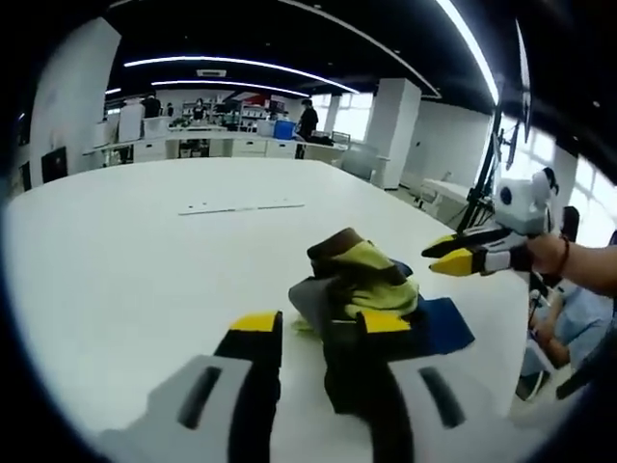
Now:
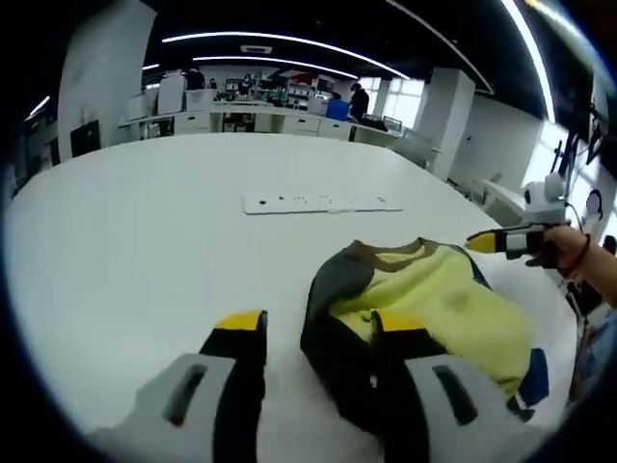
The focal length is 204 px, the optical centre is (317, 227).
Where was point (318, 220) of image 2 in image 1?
[228, 216]
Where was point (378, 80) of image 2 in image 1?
[328, 97]
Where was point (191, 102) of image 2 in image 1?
[148, 130]
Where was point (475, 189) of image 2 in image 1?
[426, 190]
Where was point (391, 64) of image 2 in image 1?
[339, 80]
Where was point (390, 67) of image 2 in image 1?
[339, 82]
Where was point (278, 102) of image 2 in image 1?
[231, 126]
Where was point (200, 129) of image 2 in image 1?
[157, 156]
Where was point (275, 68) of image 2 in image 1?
[229, 91]
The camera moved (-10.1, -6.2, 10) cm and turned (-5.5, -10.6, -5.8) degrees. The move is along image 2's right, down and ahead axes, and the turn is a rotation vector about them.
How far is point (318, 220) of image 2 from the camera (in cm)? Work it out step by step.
Match in image 1: (228, 216)
Lens distortion: too large to triangulate
Depth by eye ≈ 29.8 cm
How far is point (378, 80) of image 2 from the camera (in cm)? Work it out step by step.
Match in image 1: (328, 97)
Lens distortion: too large to triangulate
Depth by eye ≈ 494.6 cm
